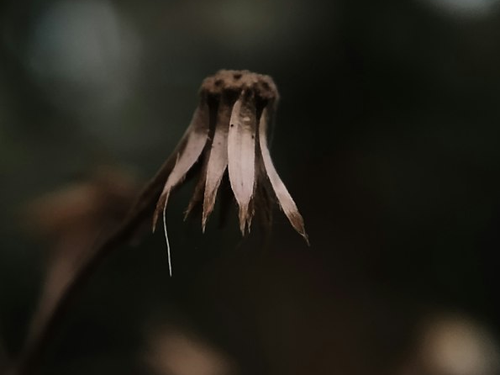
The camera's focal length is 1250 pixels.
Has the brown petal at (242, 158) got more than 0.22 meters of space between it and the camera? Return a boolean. False
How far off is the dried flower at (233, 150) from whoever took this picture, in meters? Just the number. 0.113
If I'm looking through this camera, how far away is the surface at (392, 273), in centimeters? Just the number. 22.3
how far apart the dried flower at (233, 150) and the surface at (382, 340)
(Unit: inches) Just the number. 4.4
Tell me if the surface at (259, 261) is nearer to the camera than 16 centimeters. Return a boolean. False
